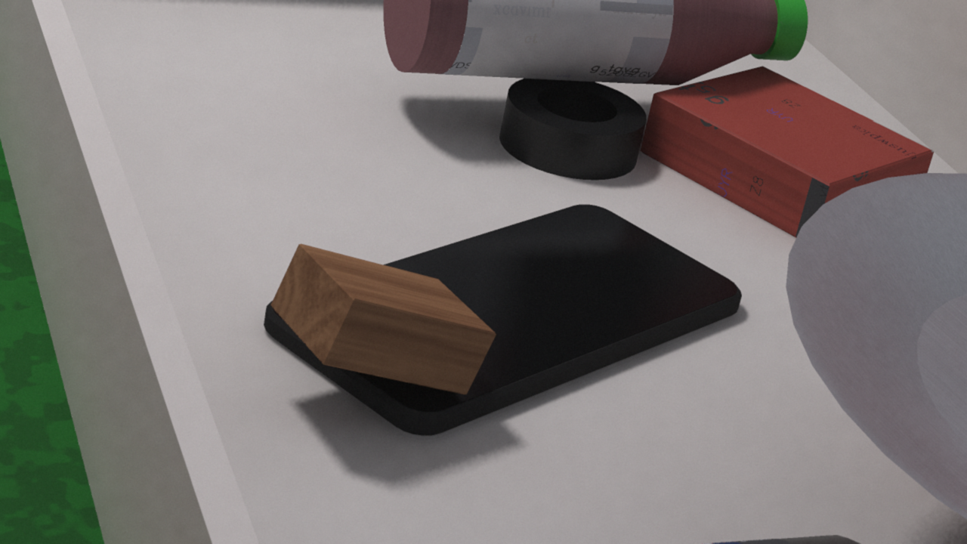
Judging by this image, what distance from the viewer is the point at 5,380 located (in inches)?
21.67

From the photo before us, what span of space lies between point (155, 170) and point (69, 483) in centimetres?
18.9

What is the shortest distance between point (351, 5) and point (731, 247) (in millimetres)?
239

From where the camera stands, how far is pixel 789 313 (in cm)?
66.5

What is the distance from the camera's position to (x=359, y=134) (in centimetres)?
73.4

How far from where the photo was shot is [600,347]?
604 mm

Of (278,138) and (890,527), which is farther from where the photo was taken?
(278,138)

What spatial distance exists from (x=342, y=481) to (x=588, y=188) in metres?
0.230

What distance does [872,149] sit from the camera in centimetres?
73.9

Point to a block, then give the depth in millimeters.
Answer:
(381, 320), 533 millimeters

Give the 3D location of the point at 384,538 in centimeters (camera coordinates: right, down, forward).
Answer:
(-2.6, 7.1, 51.0)

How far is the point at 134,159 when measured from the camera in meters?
0.682

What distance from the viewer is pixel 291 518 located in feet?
1.676

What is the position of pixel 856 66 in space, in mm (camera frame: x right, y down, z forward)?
(171, -94, 876)

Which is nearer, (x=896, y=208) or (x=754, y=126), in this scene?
(x=896, y=208)

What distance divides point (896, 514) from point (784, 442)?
0.141 ft

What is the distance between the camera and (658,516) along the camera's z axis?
54.2 centimetres

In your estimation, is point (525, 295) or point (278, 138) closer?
point (525, 295)
